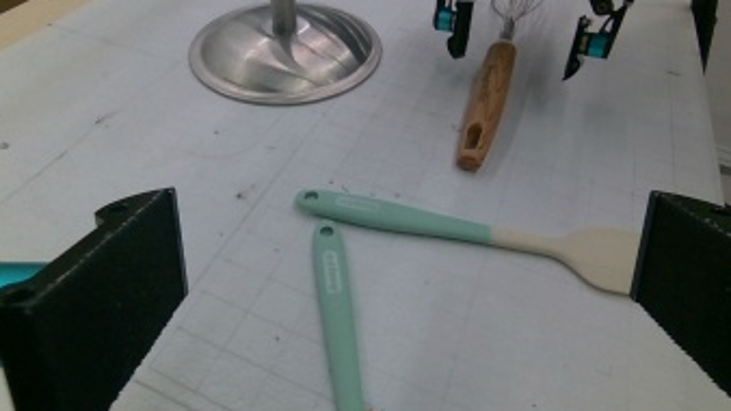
gripper aperture needed for the handle seen at x=494, y=78?
Answer:
Width-wise, the handle seen at x=494, y=78 comes in at 0.022m.
Compare the depth of the mint-handled cream silicone spatula seen at x=597, y=252 and the metal stand. Which is farther?
Answer:
Of the mint-handled cream silicone spatula seen at x=597, y=252 and the metal stand, the more remote from the camera is the metal stand.
what is distance of the handle seen at x=494, y=78 to the camera
Answer:
Looking through the camera, the handle seen at x=494, y=78 is about 0.315m away.
